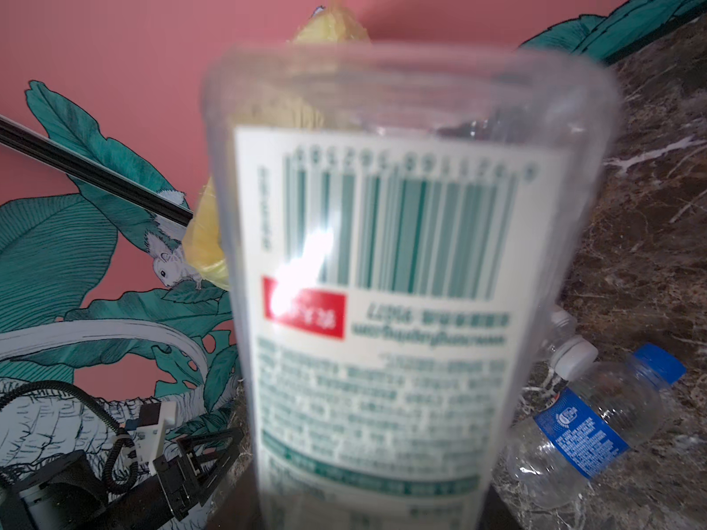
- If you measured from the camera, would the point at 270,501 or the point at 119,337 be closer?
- the point at 270,501
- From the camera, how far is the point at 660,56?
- 34.6 cm
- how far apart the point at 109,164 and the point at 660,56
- 97.4 cm
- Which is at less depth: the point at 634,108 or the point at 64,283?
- the point at 634,108
